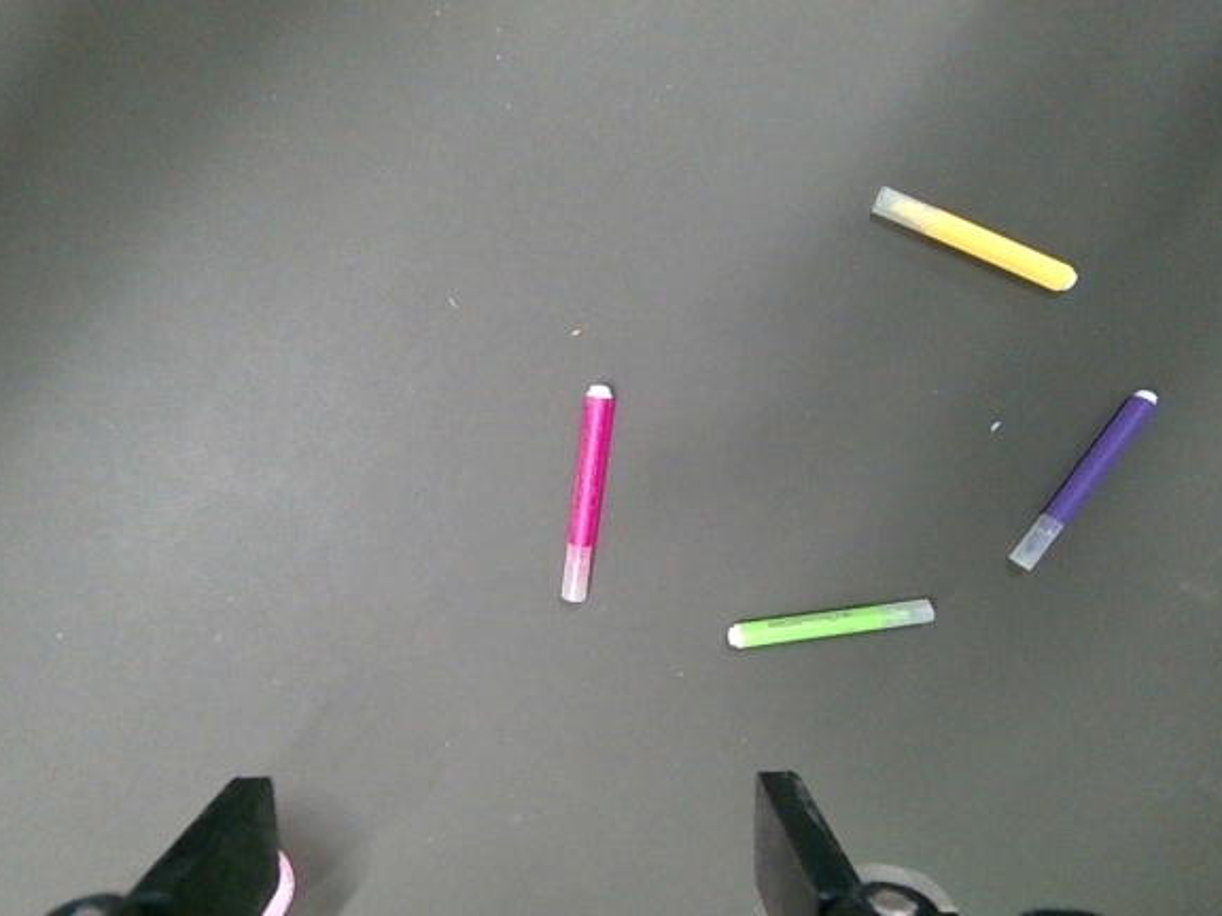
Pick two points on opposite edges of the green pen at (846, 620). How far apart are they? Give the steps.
Physical size ≈ 13.5 cm
Opposite edges: (728, 637), (932, 609)
Size in pixels = sqrt((932 - 728)^2 + (637 - 609)^2) = 206 px
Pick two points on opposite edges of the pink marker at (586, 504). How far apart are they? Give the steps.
Physical size ≈ 13.6 cm
Opposite edges: (574, 601), (601, 385)
Size in pixels = sqrt((601 - 574)^2 + (601 - 385)^2) = 218 px
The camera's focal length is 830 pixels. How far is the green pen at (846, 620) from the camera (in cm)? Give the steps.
Distance = focal length * physical size / size in pixels = 830 * 13.5 / 206 = 54.4 cm
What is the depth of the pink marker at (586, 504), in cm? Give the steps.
Distance = focal length * physical size / size in pixels = 830 * 13.6 / 218 = 51.8 cm
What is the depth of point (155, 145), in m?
0.458
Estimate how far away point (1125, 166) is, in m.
0.493
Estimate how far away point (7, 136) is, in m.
0.452
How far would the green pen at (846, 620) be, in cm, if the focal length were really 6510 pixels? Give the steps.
Distance = focal length * physical size / size in pixels = 6510 * 13.5 / 206 = 426.6 cm
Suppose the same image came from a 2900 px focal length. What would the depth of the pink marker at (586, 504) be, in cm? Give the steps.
Distance = focal length * physical size / size in pixels = 2900 * 13.6 / 218 = 180.9 cm
